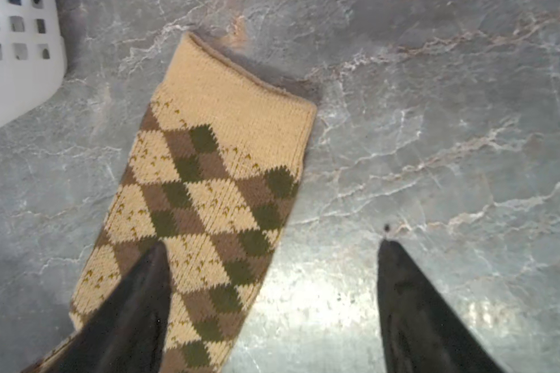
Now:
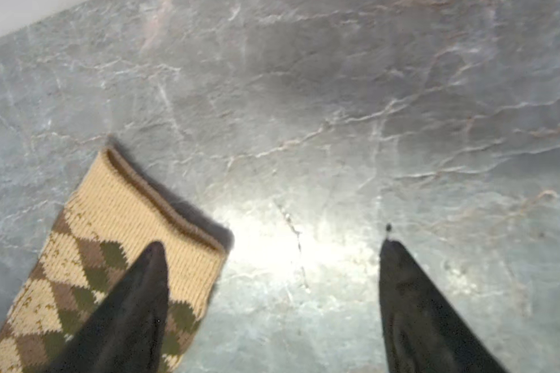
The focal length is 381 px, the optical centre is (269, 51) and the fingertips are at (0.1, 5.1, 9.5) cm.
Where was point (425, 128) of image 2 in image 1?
[306, 181]
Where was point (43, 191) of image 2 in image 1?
[22, 264]
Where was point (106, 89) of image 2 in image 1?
[66, 170]
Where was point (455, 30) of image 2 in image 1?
[316, 100]
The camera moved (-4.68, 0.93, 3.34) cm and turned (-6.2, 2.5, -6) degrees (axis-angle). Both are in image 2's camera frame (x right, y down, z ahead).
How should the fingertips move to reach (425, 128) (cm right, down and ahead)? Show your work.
In image 1: (306, 181)
Lens distortion: small
Corrected for the turn = (306, 181) rotated by (6.2, -2.5, 6) degrees = (277, 138)
Shift in x = 277 - 425 = -148 px
Pixels from centre = 277 - 269 = 8 px
Depth = (focal length * move right - pixels from centre * move ahead) / shift = (381 * (-4.68) - 8 * 3.34) / (-148) = (-1783.08 - 26.72) / (-148) = -1809.8 / (-148) = 12.2 cm
Right of the camera: about 5.0 cm
Down from the camera: about 2.3 cm
From the fingertips = (right, down, depth) - fingertips = (5.0, 2.3, 12.2) - (0.1, 5.1, 9.5) = (4.9, -2.8, 2.7) cm
Would closing now pinch that exact spot? no
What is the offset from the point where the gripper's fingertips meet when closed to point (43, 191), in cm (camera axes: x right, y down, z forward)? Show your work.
In image 1: (22, 264)
Lens distortion: small
Corrected for the turn = (22, 264) rotated by (6.2, -2.5, 6) degrees = (-8, 192)
Shift in x = -8 - 43 = -51 px
Pixels from centre = -8 - 269 = -277 px
Depth = (focal length * move right - pixels from centre * move ahead) / shift = (381 * (-4.68) - (-277) * 3.34) / (-51) = (-1783.08 - (-925.18)) / (-51) = -857.9 / (-51) = 16.8 cm
Right of the camera: about -10.0 cm
Down from the camera: about 5.8 cm
From the fingertips = (right, down, depth) - fingertips = (-10.0, 5.8, 16.8) - (0.1, 5.1, 9.5) = (-10.1, 0.7, 7.3) cm
Would closing now pinch that exact spot? no
